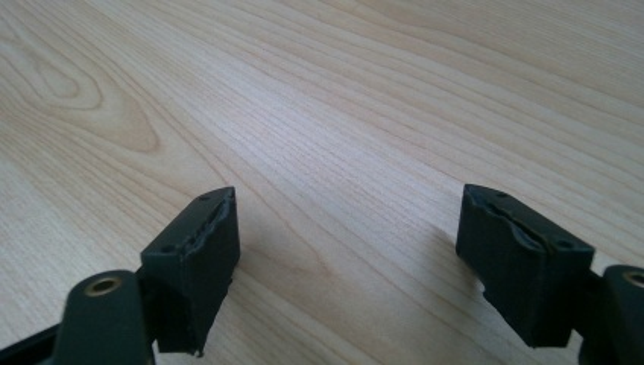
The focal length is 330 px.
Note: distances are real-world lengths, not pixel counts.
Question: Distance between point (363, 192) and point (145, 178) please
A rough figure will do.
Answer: Roughly 8 centimeters in a straight line.

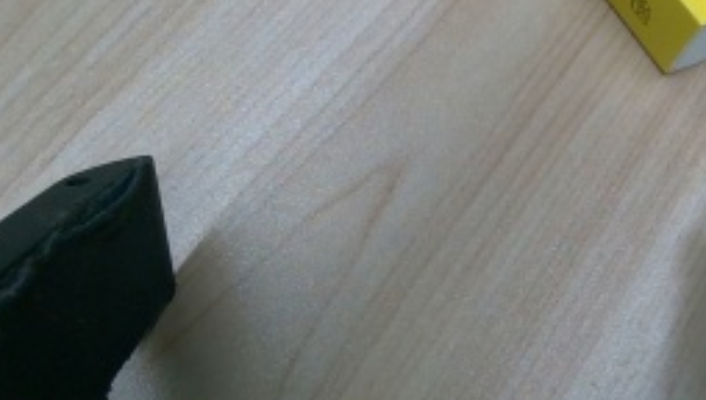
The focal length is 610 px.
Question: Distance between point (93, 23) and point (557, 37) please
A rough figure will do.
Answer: Roughly 9 centimeters in a straight line.

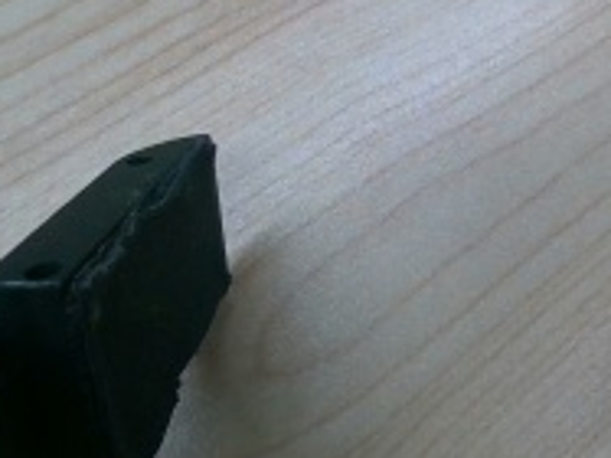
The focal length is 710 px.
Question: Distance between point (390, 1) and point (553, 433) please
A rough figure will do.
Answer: Roughly 8 centimeters in a straight line.

